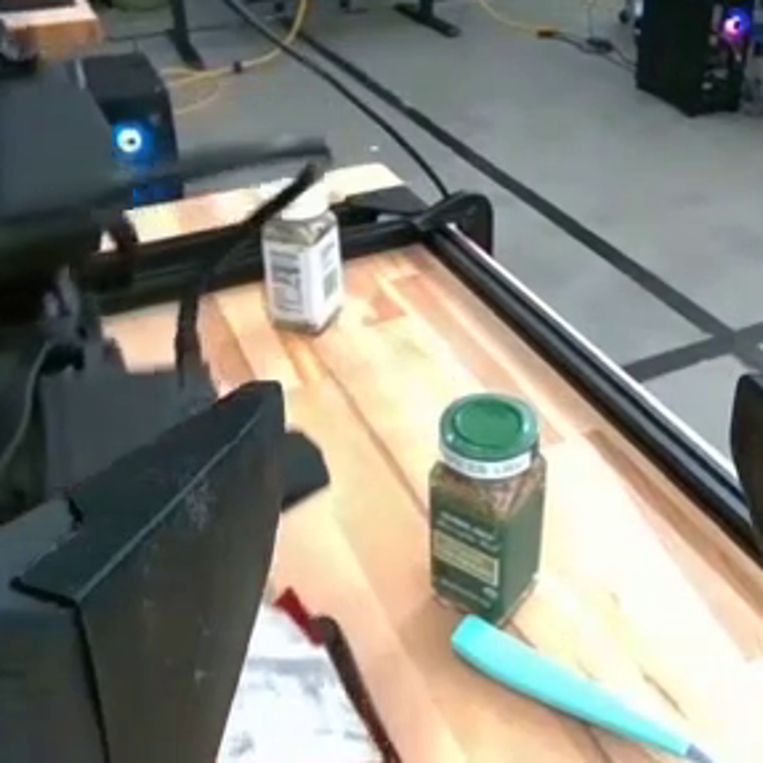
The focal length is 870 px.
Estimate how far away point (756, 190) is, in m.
2.959
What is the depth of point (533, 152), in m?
3.259
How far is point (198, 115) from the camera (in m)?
3.503
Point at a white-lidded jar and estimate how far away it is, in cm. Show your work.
Pixel: (301, 272)
Edges: (265, 261), (342, 256)
Span in pixels = sqrt((342 - 265)**2 + (261 - 256)**2) = 77 px
Actual span ~ 5.5 cm
Distance = focal length * actual span / span in pixels = 870 * 5.5 / 77 = 62.1 cm
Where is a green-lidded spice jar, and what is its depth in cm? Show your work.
Pixel: (485, 503)
Edges: (429, 506), (543, 506)
Span in pixels = 543 - 429 = 114 px
Actual span ~ 5.3 cm
Distance = focal length * actual span / span in pixels = 870 * 5.3 / 114 = 40.4 cm
